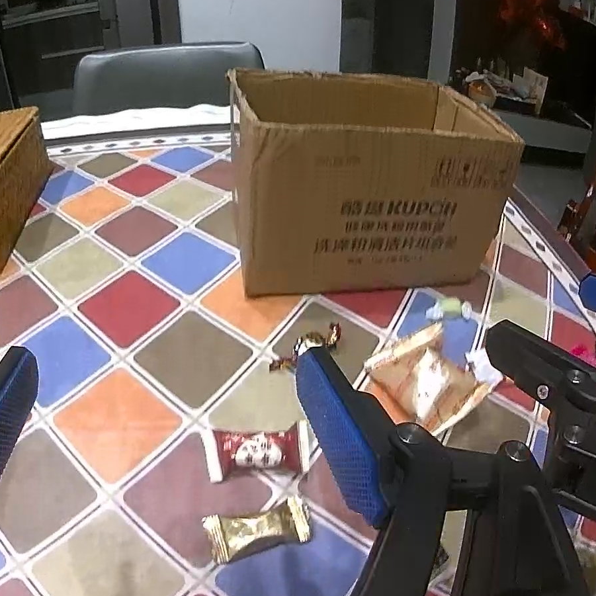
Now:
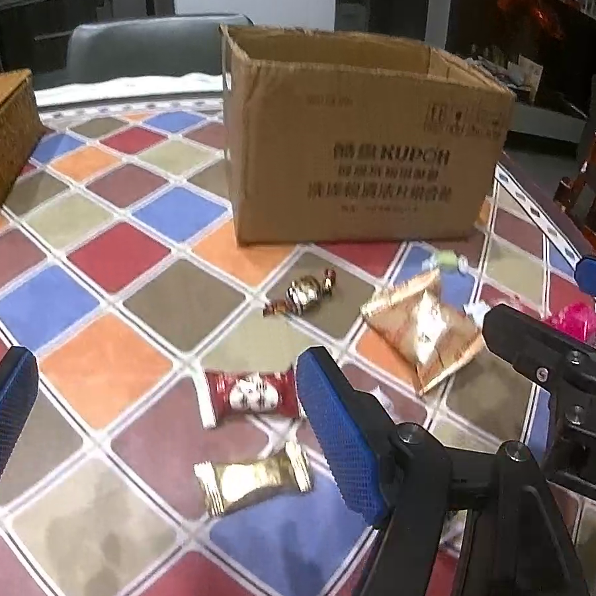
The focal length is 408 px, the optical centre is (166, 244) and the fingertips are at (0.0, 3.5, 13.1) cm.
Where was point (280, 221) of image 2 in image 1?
[287, 274]
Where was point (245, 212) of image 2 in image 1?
[253, 266]
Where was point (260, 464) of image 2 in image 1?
[263, 517]
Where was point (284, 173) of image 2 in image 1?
[292, 230]
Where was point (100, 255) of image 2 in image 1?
[110, 307]
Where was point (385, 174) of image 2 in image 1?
[391, 229]
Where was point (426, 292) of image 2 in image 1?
[428, 348]
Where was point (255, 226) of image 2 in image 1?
[263, 279]
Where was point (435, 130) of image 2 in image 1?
[443, 184]
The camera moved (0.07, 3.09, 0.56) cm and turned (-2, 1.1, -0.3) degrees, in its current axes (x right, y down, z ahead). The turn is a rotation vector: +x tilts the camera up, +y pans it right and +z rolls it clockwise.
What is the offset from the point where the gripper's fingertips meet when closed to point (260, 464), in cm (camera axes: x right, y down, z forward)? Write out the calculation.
In image 1: (263, 517)
Lens distortion: too large to triangulate
Depth by eye ≈ 18.4 cm
Right of the camera ≈ 4.9 cm
Down from the camera ≈ 11.3 cm
Offset = (right, down, depth) - fingertips = (4.9, 11.3, 18.4) - (0.0, 3.5, 13.1) = (4.9, 7.8, 5.3) cm
Would the fingertips close on that exact spot? no
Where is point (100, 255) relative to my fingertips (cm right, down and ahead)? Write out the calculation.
In image 1: (110, 307)
Lens distortion: small
With the camera's turn undone = (110, 307) rotated by (2, -1.1, 0.3) degrees = (102, 292)
Shift in y = 292 - 255 = 37 px
Pixels from centre = 292 - 244 = 48 px
Depth = (focal length · move down - pixels from centre · move ahead) / shift = (408 · 3.09 - 48 · 0.56) / 37 = (1260.72 - 26.88) / 37 = 1233.84 / 37 = 33.3 cm
Right of the camera = (x - centre x) · depth / focal length = (100 - 166) · 33.3 / 408 = -5.4 cm
Down from the camera = (y - centre y) · depth / focal length = (255 - 244) · 33.3 / 408 = 0.9 cm
Offset = (right, down, depth) - fingertips = (-5.4, 0.9, 33.3) - (0.0, 3.5, 13.1) = (-5.4, -2.6, 20.2) cm
Would the fingertips close on that exact spot? no
